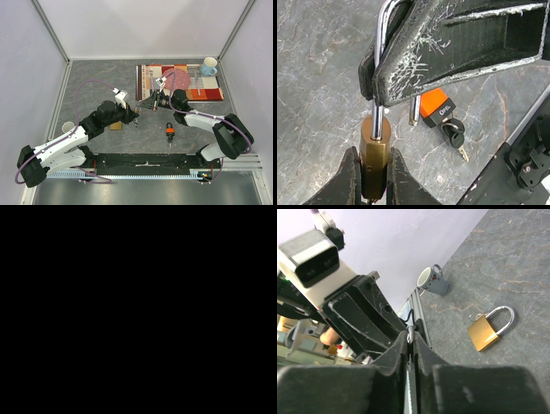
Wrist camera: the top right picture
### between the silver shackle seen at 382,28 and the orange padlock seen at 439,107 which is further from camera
the orange padlock

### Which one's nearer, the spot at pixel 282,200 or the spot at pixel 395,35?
the spot at pixel 395,35

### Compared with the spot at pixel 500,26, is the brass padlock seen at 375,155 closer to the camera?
yes

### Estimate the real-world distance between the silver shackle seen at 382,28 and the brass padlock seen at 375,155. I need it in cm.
4.7cm

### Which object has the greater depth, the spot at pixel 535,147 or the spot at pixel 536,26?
the spot at pixel 535,147

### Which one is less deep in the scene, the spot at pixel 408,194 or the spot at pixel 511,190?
the spot at pixel 408,194

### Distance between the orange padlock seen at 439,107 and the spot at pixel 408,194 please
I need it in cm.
29.5cm

